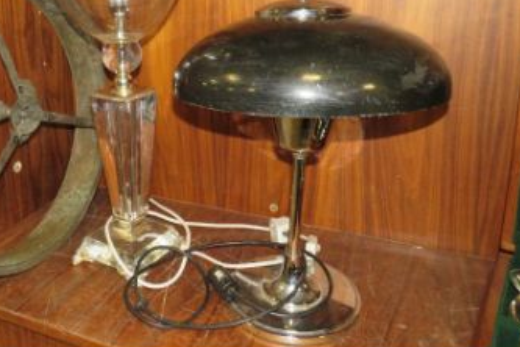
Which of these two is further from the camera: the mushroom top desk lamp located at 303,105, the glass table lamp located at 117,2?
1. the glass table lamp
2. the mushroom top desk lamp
1.
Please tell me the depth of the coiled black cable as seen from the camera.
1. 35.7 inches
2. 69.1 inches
1.
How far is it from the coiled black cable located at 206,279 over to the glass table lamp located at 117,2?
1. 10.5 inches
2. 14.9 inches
2.
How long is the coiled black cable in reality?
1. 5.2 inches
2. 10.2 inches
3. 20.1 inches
2.
